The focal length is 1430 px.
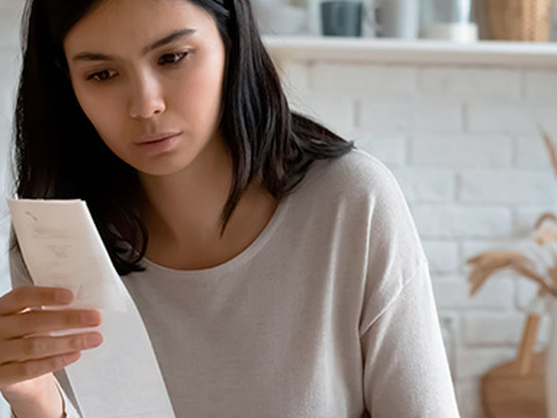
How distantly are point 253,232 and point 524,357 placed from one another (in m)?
1.61

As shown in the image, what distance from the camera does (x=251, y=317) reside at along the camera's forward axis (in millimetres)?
1664

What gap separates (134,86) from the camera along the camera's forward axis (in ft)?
5.05

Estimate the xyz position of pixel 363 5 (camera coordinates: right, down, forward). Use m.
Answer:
(0.19, -0.46, 3.20)

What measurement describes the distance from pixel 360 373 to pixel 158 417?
1.23 feet

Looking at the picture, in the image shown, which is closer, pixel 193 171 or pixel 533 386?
pixel 193 171

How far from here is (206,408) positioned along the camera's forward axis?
5.45ft

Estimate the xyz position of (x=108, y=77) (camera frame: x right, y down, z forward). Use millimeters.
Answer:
(-187, -144, 1578)

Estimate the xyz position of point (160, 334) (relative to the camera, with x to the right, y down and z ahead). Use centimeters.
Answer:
(-14, 15, 169)

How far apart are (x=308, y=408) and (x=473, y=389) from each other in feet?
5.60

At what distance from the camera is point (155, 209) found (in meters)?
1.77

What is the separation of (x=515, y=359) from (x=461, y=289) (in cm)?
20

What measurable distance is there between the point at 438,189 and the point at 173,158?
5.86ft

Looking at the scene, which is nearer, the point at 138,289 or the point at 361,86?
the point at 138,289

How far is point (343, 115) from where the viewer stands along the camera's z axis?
129 inches

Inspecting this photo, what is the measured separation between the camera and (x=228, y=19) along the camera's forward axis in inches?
65.1

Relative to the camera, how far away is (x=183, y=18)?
5.17 ft

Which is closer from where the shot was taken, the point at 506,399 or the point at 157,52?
the point at 157,52

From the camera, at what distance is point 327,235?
1.67 meters

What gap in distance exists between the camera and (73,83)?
161cm

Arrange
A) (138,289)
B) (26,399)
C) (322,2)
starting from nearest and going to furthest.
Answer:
(26,399) < (138,289) < (322,2)

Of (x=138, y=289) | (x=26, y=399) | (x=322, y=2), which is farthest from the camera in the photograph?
(x=322, y=2)

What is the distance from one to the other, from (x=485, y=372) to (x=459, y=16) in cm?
82
